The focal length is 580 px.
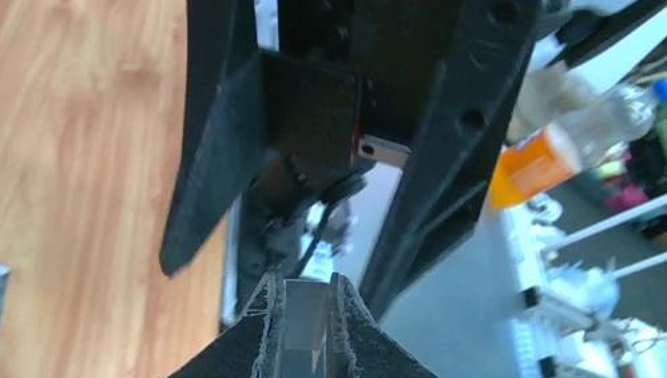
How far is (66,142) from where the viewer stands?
1.605ft

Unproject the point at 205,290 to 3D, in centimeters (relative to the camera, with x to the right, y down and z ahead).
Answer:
(-11.6, 9.1, 51.1)

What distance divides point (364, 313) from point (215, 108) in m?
0.11

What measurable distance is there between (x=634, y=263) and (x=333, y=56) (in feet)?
12.59

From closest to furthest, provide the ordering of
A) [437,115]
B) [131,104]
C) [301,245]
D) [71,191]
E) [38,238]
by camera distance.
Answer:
1. [437,115]
2. [38,238]
3. [71,191]
4. [131,104]
5. [301,245]

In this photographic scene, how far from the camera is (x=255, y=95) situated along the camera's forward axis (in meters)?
0.23

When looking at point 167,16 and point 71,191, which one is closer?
point 71,191

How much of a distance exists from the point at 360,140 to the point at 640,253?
4049mm

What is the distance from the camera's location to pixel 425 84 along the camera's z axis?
8.18 inches

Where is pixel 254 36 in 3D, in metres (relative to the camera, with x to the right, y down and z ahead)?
(-0.029, -0.055, 0.212)

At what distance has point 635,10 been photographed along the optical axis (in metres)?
0.48

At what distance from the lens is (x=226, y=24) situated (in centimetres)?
19.7

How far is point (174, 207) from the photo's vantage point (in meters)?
0.20

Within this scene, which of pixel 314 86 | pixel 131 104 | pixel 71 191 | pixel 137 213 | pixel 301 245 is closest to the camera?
pixel 314 86

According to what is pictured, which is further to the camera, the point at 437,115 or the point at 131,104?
the point at 131,104

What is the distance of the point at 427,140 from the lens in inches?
7.27

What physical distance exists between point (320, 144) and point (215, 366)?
16.4cm

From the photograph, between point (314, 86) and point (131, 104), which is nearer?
point (314, 86)

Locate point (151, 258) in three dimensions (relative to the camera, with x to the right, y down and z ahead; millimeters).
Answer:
(-157, 60, 490)

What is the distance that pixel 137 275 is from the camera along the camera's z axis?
18.60 inches

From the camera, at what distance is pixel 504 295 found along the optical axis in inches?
33.18

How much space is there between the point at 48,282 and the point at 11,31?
0.24m

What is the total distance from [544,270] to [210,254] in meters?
0.65
